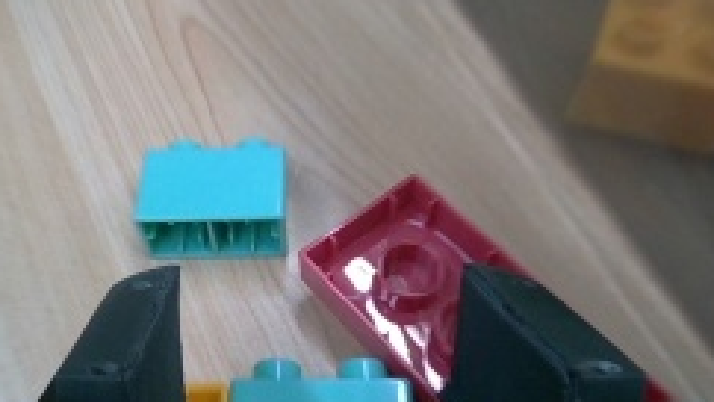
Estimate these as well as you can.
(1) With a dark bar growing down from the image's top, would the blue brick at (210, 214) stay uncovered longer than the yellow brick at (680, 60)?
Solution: Yes.
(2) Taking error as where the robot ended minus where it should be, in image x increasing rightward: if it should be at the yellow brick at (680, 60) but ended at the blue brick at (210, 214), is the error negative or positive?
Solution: Negative.
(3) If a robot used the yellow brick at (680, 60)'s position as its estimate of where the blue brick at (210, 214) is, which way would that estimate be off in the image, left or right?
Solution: Right.
